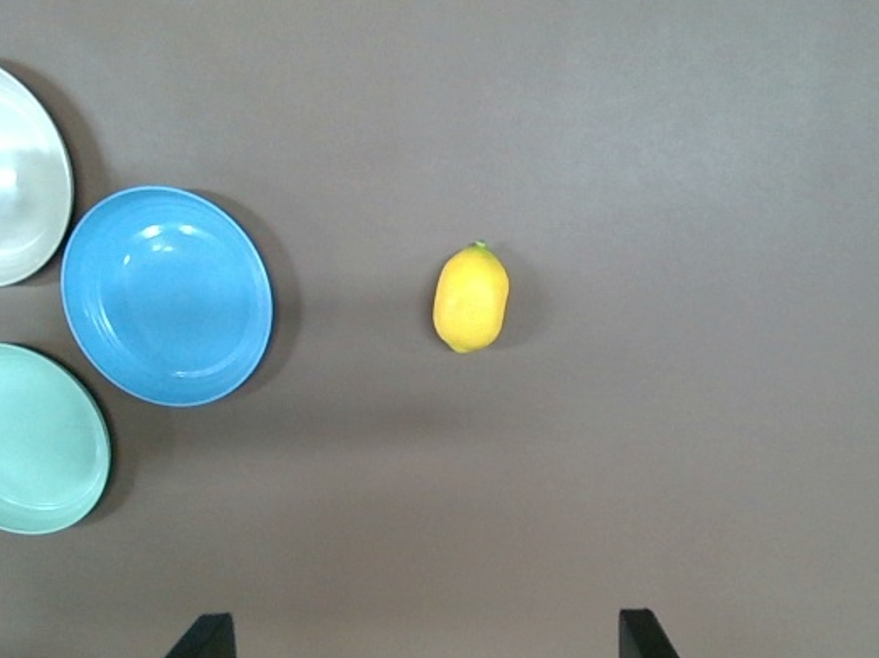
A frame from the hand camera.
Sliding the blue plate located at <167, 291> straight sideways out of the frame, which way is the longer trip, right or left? right
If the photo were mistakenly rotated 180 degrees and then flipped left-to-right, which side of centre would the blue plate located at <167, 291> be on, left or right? left
